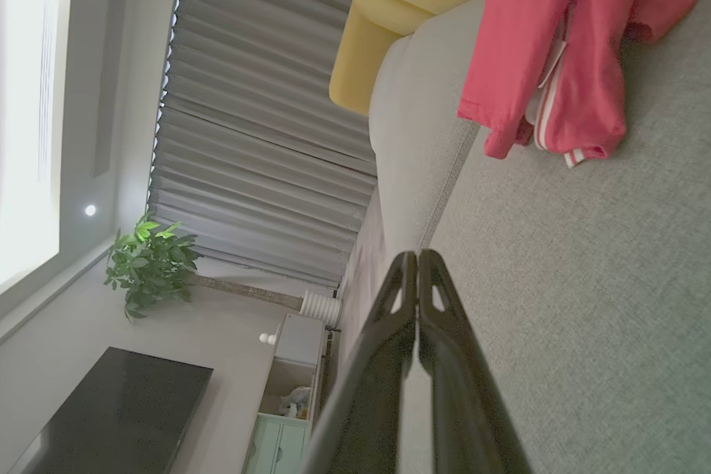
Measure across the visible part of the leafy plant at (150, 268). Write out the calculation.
Physical span ~ 75.0 cm
Edges: (138, 318), (161, 226)
Apparent span = sqrt((161 - 138)**2 + (318 - 226)**2) = 95 px
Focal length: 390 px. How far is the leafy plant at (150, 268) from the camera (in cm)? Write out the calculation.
Depth = focal length * physical span / apparent span = 390 * 75.0 / 95 = 307.9 cm
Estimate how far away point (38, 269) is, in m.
2.86
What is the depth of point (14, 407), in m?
2.10
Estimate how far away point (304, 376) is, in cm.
280.3
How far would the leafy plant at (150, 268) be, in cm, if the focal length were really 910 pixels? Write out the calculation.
Depth = focal length * physical span / apparent span = 910 * 75.0 / 95 = 718.4 cm
